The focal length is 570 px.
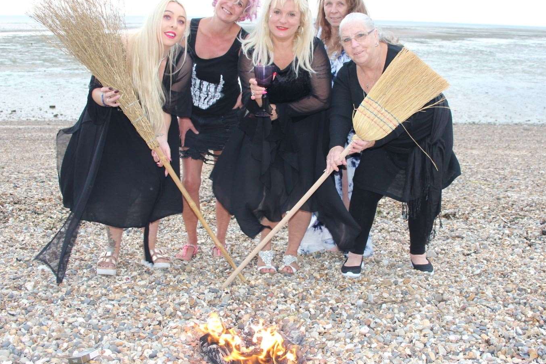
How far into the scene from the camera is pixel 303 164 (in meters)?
4.09

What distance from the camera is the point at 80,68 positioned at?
23.7 meters

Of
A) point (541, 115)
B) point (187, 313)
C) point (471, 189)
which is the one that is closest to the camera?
point (187, 313)

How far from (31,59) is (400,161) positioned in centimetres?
2548

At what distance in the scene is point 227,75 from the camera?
411cm

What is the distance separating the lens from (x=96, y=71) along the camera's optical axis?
3757 millimetres

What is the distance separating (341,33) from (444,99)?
89 centimetres

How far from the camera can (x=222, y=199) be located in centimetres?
421

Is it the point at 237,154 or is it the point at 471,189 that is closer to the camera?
the point at 237,154

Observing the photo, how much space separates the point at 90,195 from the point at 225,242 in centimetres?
144

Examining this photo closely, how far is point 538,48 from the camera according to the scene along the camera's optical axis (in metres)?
41.0

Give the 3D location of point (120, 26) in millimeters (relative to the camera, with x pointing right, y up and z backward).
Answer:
(-1031, 1056, -3866)

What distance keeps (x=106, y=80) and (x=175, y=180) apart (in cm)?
80

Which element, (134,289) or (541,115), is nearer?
(134,289)

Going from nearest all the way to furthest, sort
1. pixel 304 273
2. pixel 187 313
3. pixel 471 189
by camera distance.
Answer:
pixel 187 313
pixel 304 273
pixel 471 189

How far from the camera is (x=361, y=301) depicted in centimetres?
388

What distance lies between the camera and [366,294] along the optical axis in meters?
4.00

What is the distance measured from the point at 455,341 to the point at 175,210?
2153 millimetres

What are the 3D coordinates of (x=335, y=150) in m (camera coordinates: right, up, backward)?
(0.43, 0.21, -3.87)

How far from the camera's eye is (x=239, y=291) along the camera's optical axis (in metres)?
4.03

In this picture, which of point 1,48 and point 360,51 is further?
point 1,48

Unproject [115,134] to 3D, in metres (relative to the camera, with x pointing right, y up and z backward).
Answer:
(-1.11, 0.33, -4.04)

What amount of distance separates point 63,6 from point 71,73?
19.5 metres
